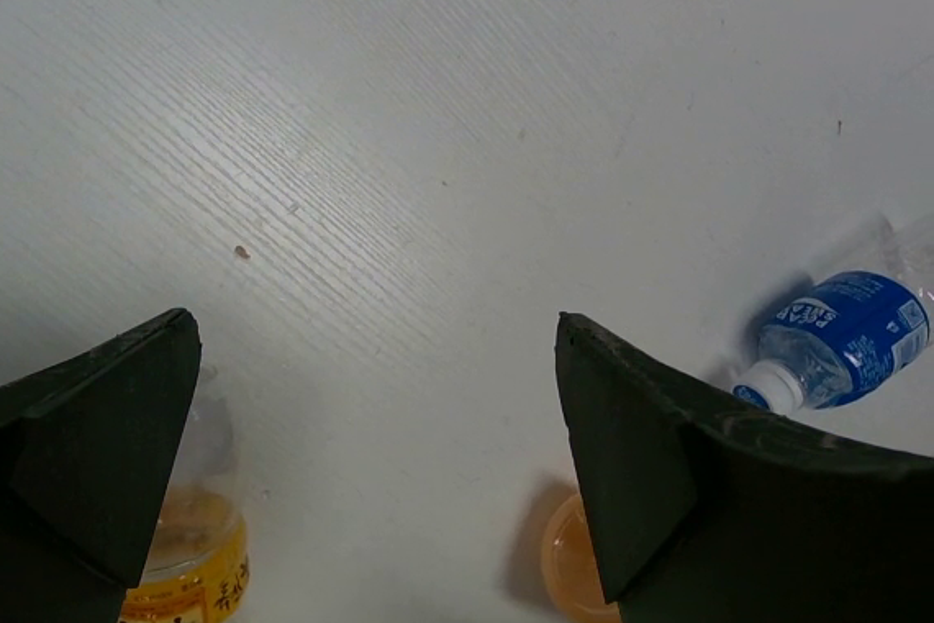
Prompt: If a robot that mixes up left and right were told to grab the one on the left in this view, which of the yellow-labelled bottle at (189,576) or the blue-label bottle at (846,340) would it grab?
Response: the blue-label bottle

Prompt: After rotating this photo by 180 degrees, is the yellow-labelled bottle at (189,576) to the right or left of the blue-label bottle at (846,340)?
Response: right

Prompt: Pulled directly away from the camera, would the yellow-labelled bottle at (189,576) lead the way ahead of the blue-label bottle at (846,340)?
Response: no

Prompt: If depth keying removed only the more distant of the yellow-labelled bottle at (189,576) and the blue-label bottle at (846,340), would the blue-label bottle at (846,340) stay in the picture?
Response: no

